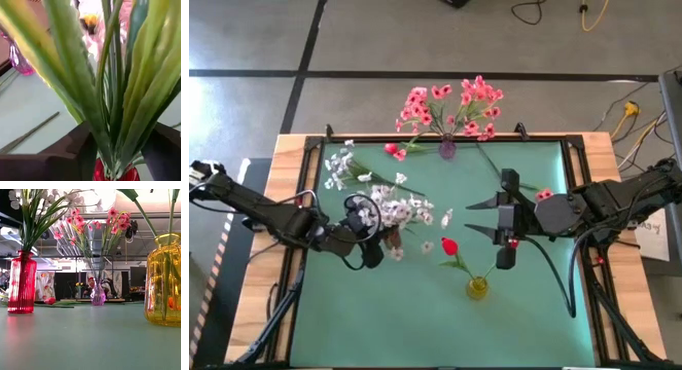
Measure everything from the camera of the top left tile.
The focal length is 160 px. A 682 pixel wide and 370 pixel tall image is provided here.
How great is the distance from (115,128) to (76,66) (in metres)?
0.038

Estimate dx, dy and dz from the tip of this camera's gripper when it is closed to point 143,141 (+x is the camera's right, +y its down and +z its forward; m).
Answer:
(0.007, 0.006, -0.027)

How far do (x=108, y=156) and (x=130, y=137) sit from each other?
1.8 cm

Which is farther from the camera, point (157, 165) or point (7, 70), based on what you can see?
point (7, 70)

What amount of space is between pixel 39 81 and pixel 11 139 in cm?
15.3

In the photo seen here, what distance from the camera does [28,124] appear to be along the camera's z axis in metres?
0.337

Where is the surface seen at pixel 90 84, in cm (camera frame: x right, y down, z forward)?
(0.0, -0.3, 7.3)

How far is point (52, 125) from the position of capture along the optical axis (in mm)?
328

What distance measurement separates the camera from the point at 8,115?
0.356 metres

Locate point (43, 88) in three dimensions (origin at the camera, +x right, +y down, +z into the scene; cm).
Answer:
(-11.2, -0.4, 39.9)

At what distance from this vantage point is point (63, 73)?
7.1cm

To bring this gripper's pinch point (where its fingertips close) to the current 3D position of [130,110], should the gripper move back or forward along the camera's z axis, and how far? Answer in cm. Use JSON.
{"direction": "back", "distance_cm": 3.2}

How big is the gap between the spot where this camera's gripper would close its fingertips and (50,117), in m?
0.257

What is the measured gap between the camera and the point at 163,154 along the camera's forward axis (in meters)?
0.070

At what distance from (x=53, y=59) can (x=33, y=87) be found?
35.6cm

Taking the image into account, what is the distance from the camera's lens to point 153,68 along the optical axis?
6.9 cm

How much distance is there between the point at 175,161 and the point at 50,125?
0.960 ft

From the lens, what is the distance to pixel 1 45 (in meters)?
2.185

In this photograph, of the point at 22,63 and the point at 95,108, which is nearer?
the point at 95,108

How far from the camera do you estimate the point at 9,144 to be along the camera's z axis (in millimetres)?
311

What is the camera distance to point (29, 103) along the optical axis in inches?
14.65

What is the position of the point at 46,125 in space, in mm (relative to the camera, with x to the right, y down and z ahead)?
(-86, 69, 330)

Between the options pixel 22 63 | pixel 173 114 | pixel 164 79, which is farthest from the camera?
pixel 22 63

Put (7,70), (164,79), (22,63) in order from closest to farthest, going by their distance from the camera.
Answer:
(164,79) → (22,63) → (7,70)

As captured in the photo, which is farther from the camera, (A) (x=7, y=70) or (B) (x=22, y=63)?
(A) (x=7, y=70)

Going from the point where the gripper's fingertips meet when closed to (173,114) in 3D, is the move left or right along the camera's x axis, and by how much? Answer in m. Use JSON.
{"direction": "right", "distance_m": 0.144}
